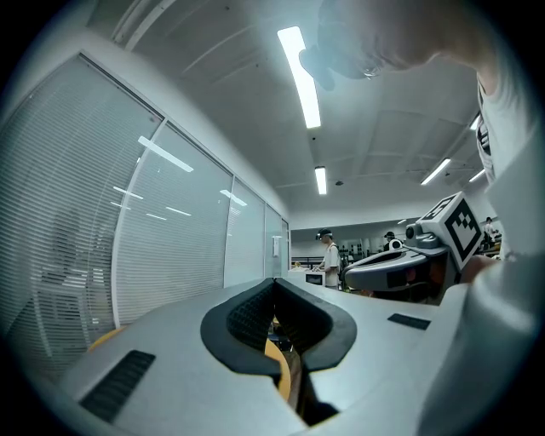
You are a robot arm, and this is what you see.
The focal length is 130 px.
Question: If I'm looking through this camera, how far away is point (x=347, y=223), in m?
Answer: 4.259 metres.

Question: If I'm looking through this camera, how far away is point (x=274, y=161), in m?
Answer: 3.349 metres.

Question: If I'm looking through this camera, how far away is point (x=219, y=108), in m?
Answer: 1.607 metres.

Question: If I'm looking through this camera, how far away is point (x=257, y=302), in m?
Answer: 0.079 metres.

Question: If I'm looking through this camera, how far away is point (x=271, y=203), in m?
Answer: 3.277 metres.

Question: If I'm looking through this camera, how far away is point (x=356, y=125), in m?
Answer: 2.265 metres.

